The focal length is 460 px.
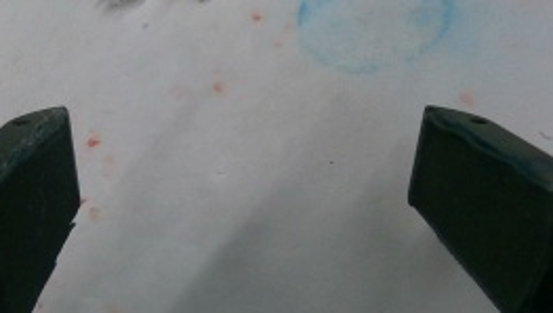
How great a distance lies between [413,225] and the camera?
11.4cm

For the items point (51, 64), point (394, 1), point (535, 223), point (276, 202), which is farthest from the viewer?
point (51, 64)

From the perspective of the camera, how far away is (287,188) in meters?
0.125

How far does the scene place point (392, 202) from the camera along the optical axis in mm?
118

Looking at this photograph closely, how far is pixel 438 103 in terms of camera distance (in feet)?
0.417

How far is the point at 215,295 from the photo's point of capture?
0.116 meters

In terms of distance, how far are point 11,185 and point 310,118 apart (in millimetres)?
83

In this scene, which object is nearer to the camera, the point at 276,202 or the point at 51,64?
the point at 276,202

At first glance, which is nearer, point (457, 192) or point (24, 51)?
point (457, 192)

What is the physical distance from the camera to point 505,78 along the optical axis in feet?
0.415

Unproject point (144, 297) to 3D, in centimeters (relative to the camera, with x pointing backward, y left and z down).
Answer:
(-11.9, 3.6, 3.8)

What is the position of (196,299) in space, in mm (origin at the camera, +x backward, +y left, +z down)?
(-116, 21, 37)

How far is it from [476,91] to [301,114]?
4.6 cm

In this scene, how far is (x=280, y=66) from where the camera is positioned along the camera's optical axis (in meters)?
0.144

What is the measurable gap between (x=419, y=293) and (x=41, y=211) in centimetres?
8.3

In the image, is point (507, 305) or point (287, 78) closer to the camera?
point (507, 305)

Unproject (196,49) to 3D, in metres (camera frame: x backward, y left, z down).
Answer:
(-0.155, 0.028, -0.037)

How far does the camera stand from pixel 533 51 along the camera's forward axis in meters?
0.128

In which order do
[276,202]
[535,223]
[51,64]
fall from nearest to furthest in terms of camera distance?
[535,223], [276,202], [51,64]

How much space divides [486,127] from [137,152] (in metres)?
0.098

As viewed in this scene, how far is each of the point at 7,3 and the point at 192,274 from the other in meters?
0.160

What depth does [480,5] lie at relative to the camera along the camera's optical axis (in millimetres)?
138
